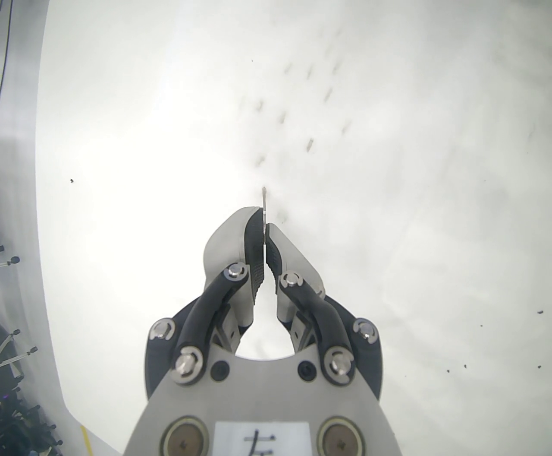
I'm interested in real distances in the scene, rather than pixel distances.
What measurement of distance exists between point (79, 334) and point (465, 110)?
44.6 cm

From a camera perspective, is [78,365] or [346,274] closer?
[346,274]

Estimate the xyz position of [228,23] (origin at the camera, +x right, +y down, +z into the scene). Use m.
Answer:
(-0.028, -0.145, 0.137)

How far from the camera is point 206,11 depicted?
0.140m

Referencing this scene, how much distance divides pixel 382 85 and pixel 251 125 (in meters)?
0.087

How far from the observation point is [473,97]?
0.356 feet

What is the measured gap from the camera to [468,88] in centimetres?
10.8

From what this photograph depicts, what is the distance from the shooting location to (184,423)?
0.164 feet

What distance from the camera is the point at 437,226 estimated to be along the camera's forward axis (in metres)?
0.126

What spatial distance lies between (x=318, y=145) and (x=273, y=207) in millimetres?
52

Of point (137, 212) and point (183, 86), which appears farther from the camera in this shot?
point (137, 212)

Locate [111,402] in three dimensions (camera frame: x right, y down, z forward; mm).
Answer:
(-221, 244, 266)

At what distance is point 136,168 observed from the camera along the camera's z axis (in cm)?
18.1

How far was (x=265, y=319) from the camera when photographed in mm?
172

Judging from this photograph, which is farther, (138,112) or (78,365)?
(78,365)

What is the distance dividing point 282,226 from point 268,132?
2.65 inches

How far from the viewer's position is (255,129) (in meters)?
0.146

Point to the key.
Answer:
(264, 201)
